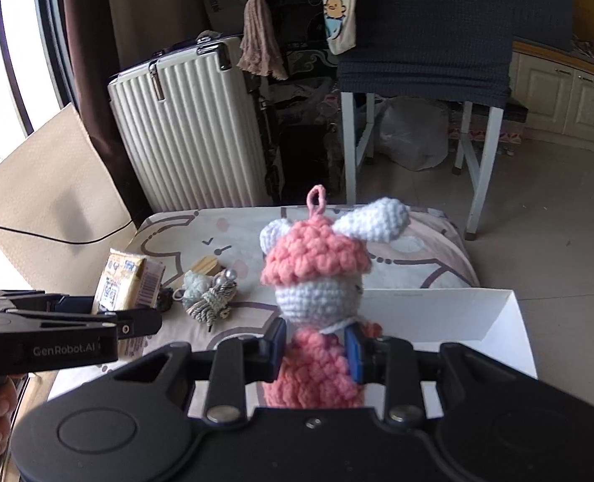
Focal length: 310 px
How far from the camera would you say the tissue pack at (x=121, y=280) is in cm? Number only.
19.0
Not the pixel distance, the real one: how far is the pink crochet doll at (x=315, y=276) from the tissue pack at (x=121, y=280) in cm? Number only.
14.4
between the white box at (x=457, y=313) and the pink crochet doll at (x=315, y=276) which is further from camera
white box
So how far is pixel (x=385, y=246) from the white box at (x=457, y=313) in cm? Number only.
23.0
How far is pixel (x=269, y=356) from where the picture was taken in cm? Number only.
10.0
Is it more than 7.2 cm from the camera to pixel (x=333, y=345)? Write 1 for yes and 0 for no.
1
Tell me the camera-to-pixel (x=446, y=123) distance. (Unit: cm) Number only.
99.9
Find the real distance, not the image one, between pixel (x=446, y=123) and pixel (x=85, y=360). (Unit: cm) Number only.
120.2
